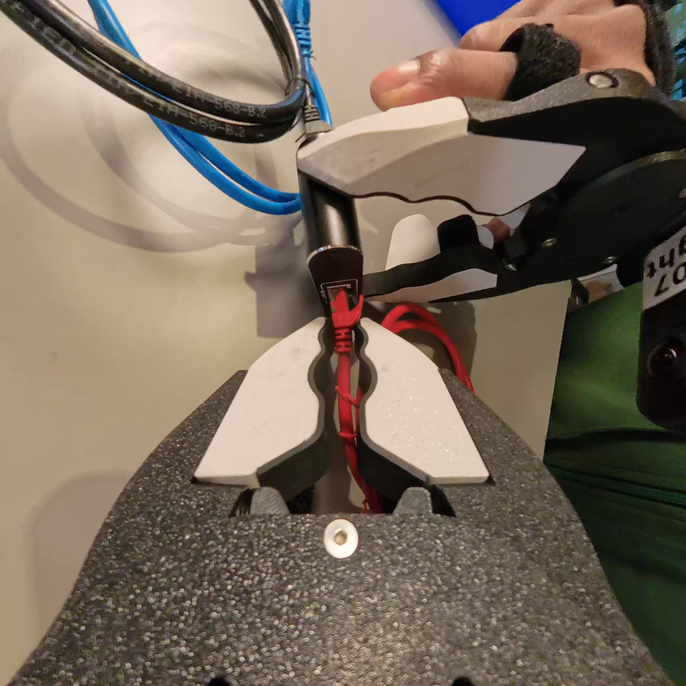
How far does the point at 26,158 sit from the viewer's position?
0.123 metres

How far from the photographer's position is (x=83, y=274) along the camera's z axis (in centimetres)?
12.6

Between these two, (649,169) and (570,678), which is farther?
(649,169)

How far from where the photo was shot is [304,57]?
0.419 ft

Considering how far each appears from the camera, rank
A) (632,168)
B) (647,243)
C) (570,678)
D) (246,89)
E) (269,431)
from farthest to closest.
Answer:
(246,89)
(647,243)
(632,168)
(269,431)
(570,678)

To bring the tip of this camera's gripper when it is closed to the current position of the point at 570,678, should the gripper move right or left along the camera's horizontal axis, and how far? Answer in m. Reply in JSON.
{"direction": "right", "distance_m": 0.029}

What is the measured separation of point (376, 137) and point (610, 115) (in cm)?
6.6

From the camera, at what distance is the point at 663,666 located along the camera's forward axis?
0.182 m

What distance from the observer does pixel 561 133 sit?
86 millimetres

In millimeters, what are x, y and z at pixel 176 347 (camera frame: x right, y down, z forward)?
(-80, 2, 139)

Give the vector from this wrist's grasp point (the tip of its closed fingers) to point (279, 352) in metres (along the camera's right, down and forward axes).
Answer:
(-0.022, 0.013, -0.042)

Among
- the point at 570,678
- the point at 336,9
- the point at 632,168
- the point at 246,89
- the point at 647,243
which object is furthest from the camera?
the point at 336,9

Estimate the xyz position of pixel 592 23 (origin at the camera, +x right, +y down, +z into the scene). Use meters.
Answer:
(0.088, -0.113, 0.102)

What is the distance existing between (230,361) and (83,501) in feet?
0.257

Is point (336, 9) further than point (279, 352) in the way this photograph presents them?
Yes

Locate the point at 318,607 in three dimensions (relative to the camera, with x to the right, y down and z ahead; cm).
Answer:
(-0.4, 3.9, 4.2)

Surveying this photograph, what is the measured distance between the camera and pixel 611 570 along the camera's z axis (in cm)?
21.2

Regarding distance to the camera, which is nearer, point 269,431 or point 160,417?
point 269,431

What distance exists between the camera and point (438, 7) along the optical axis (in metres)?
0.299

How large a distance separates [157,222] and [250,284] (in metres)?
0.052

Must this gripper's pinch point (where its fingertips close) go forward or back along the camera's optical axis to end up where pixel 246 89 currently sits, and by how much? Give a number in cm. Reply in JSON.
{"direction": "forward", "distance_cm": 3.5}

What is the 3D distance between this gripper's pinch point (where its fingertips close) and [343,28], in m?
0.253

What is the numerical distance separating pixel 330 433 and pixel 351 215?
0.118 metres

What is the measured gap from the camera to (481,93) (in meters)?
0.094

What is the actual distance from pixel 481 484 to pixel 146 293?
15.4 cm

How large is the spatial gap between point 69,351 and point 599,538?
0.360 meters

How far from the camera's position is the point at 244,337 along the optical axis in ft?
0.507
